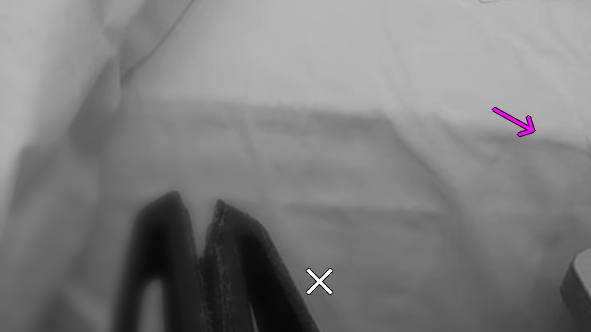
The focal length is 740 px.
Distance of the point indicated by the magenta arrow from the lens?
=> around 40.8 centimetres
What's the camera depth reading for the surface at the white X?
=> around 43.3 centimetres
